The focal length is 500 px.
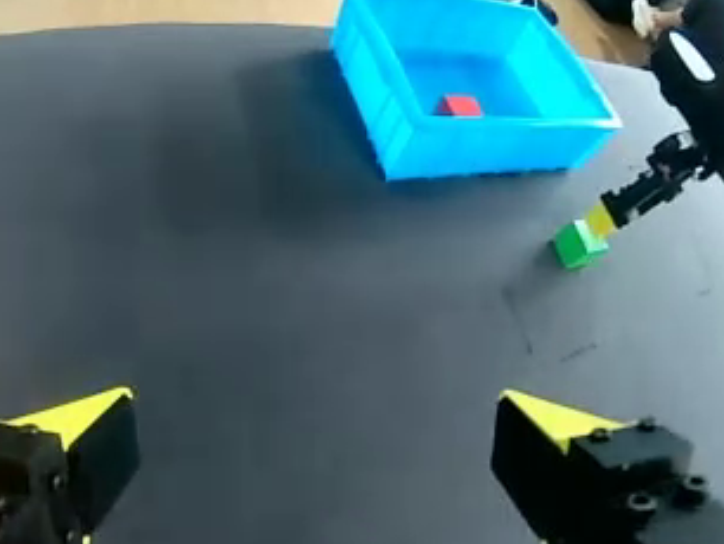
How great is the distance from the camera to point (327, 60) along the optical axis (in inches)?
16.32

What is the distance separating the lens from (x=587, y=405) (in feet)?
1.090

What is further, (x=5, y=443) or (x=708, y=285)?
(x=708, y=285)

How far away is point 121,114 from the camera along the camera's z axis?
12.74 inches

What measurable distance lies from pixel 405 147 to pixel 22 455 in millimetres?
306

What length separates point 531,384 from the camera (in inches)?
12.89

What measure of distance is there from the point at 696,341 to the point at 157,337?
46.5cm

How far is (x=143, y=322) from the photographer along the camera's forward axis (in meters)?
0.266

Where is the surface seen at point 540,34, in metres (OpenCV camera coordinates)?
(0.191, -0.239, 0.449)

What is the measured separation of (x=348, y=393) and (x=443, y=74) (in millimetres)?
315

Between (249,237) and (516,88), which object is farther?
(516,88)

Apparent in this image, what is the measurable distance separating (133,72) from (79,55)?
0.055m

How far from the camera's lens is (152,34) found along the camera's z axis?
0.369 metres

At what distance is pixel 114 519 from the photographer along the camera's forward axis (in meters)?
0.214

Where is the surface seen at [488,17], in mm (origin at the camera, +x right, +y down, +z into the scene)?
(132, -248, 438)

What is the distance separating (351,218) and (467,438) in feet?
0.548

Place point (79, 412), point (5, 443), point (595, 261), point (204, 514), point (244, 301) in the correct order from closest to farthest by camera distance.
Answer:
point (5, 443) < point (79, 412) < point (204, 514) < point (244, 301) < point (595, 261)

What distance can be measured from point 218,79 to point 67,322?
0.747 feet

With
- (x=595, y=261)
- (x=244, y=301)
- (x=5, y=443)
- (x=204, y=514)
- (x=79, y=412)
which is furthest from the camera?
(x=595, y=261)

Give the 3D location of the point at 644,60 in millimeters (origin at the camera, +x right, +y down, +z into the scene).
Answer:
(1642, -1134, 2314)

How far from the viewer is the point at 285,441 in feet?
0.865

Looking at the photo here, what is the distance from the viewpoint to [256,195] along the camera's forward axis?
0.329 m

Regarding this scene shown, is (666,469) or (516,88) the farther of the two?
(516,88)
